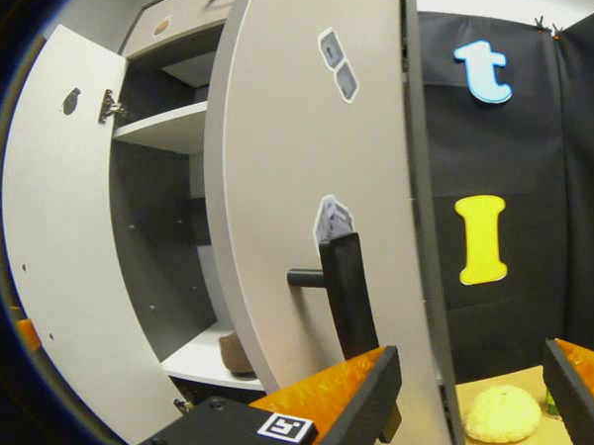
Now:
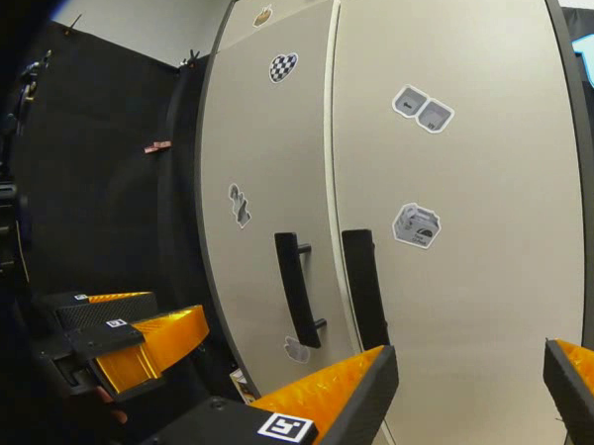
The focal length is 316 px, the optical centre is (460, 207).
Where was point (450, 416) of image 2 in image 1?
hidden
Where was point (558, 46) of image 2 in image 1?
[404, 55]
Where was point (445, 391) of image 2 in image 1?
hidden
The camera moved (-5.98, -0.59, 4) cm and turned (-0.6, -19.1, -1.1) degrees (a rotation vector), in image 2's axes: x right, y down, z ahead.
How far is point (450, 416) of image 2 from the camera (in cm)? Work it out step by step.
Match in image 1: hidden, so can't triangulate
Depth by eye: about 34.6 cm
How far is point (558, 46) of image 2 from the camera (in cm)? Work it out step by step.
Match in image 1: (404, 55)
Lens distortion: too large to triangulate
Depth by eye: about 30.7 cm
